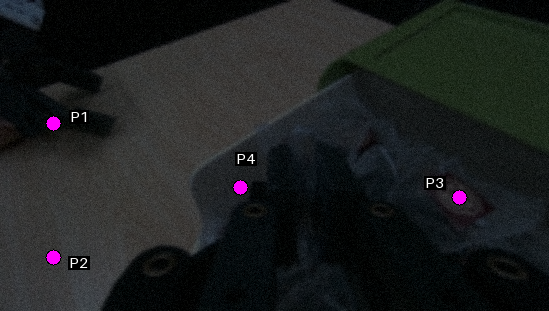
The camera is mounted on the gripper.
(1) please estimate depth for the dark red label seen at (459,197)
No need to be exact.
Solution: Its depth is about 4 inches.
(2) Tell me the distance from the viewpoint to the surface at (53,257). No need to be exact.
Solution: Roughly 8 inches from the viewpoint.
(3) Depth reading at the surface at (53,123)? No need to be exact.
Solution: The surface at (53,123) sits about 10 inches away.
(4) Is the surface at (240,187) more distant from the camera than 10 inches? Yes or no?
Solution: no
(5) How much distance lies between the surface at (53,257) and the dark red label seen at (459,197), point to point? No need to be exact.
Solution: Looks like 11 inches.
